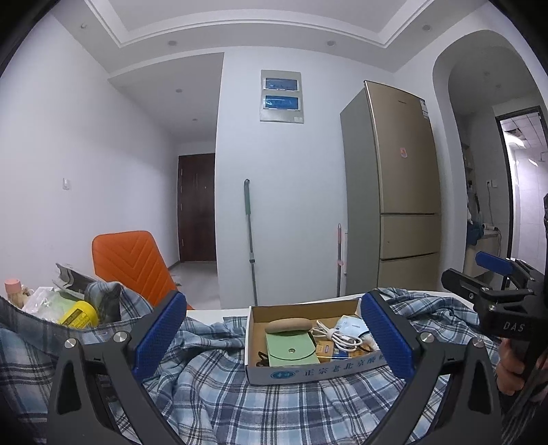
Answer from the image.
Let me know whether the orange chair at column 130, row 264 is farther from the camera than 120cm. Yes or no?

no

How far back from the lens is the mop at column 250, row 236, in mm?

1436mm

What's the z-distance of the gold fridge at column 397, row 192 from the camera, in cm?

100.5cm

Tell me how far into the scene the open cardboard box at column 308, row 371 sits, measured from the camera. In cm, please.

22.9cm

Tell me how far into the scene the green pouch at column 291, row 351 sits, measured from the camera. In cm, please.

27.4cm

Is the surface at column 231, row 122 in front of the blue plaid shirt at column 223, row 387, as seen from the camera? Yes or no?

no

